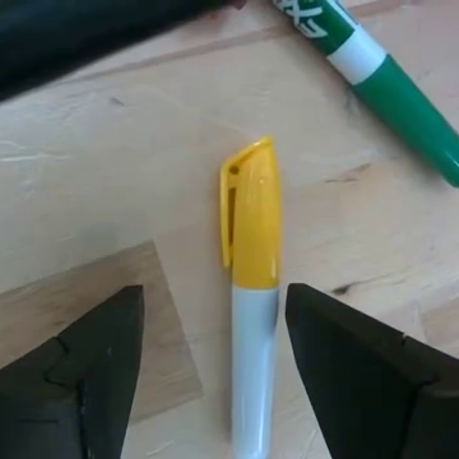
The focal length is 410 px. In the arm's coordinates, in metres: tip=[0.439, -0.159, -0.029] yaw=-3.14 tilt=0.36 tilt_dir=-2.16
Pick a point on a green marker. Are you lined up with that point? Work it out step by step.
Green marker: at (402, 94)
Spot straight below the gripper: (218, 305)
Offset right in the image ≈ 0.032 m
Offset up in the image ≈ 0.049 m
Image right, in the arm's axes = (cos(yaw), sin(yaw)) = (cos(-3.14), sin(-3.14)) = (-1.000, -0.002)
Image up, in the arm's axes = (-sin(yaw), cos(yaw)) = (0.002, -1.000)
Move = offset right × image right + offset up × image up = 0.032 × (-1.000, -0.002) + 0.049 × (0.002, -1.000) = (-0.032, -0.049) m
New position = tip + move = (0.439, -0.159) + (-0.032, -0.049) = (0.407, -0.208) m
Distance to move = √((-0.032)² + (-0.049)²) = 0.059 m
Lined up (within 0.02 m)? 0.059 ≥ 0.02, so no
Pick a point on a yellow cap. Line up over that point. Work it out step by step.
Yellow cap: at (251, 255)
Spot straight below the gripper: (218, 305)
Offset right in the image ≈ -0.001 m
Offset up in the image ≈ 0.016 m
Image right, in the arm's axes = (cos(yaw), sin(yaw)) = (cos(-3.14), sin(-3.14)) = (-1.000, -0.002)
Image up, in the arm's axes = (-sin(yaw), cos(yaw)) = (0.002, -1.000)
Move = offset right × image right + offset up × image up = -0.001 × (-1.000, -0.002) + 0.016 × (0.002, -1.000) = (0.001, -0.016) m
New position = tip + move = (0.439, -0.159) + (0.001, -0.016) = (0.440, -0.175) m
Distance to move = √(0.001² + (-0.016)²) = 0.016 m
Already lined up (within 0.02 m)? 0.016 < 0.02, so yes
